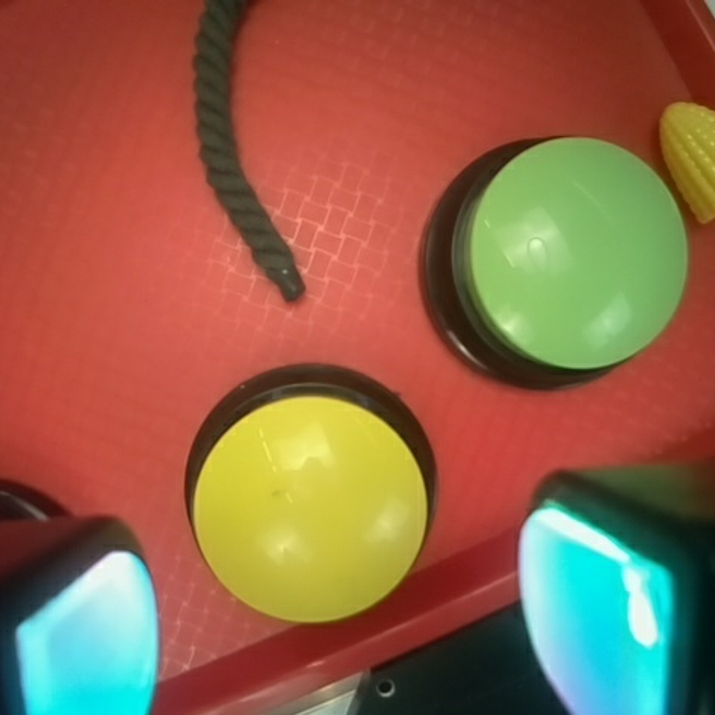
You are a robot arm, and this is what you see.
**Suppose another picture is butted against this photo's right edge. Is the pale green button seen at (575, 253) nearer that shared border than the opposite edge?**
Yes.

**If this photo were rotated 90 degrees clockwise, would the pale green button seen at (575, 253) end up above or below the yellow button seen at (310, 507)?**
Below.

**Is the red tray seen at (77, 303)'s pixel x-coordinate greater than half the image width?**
No.

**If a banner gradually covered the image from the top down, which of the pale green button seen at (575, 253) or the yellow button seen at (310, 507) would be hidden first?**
The pale green button.

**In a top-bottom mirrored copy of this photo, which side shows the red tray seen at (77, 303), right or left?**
Left.

